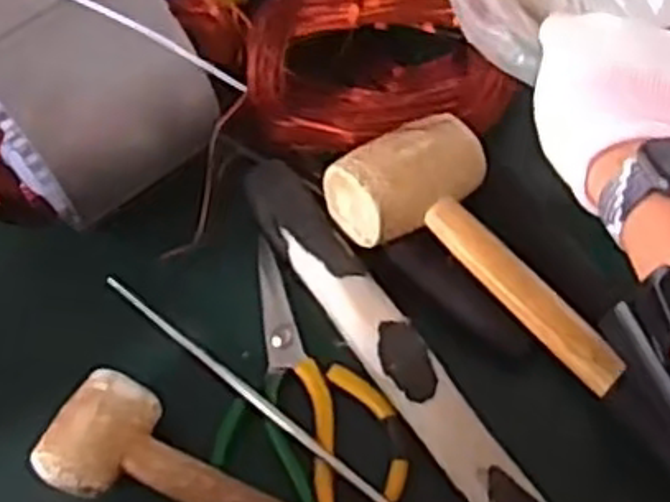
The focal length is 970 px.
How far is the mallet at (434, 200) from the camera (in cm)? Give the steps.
Endpoints: (421, 120), (603, 398)
Physical size ≈ 18.8 cm
Size in pixels = sqrt((603 - 421)^2 + (398 - 120)^2) = 332 px
Distance = focal length * physical size / size in pixels = 970 * 18.8 / 332 = 54.9 cm
